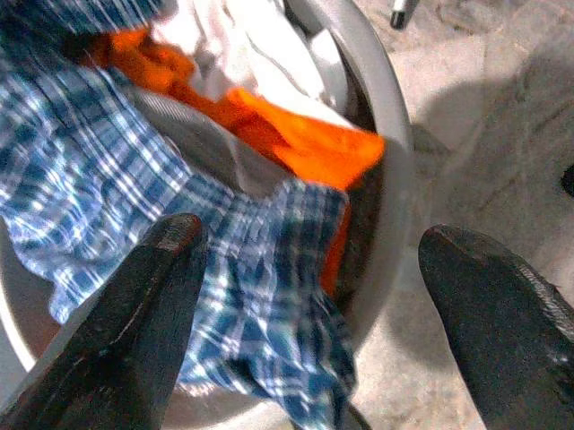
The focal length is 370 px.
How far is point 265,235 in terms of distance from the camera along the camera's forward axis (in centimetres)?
14.5

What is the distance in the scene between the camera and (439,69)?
742 millimetres

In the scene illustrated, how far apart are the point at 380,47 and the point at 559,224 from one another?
0.646 metres

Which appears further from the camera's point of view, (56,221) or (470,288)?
(56,221)

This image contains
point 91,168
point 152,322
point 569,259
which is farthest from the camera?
point 569,259

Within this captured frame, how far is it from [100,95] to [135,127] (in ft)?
0.078

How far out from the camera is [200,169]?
0.552 feet

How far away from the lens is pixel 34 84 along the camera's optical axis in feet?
0.545

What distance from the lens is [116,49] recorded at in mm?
207

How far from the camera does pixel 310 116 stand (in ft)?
0.605

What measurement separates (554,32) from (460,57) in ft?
0.546

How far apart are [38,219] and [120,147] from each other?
0.209ft

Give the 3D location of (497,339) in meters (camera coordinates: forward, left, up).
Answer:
(0.071, -0.042, -0.025)

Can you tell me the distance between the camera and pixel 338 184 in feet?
0.541

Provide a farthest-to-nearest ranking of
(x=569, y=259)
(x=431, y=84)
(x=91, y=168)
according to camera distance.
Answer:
(x=431, y=84) → (x=569, y=259) → (x=91, y=168)

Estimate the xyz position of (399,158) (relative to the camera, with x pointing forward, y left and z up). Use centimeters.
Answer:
(17.4, -5.4, 2.7)

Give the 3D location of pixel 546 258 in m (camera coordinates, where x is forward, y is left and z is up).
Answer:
(0.646, -0.472, -0.081)

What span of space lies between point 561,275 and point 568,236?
0.070m

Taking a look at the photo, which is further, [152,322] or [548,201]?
[548,201]

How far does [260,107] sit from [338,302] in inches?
4.21

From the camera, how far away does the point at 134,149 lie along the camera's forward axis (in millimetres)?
164

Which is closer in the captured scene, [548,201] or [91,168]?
[91,168]

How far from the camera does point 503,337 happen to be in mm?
69
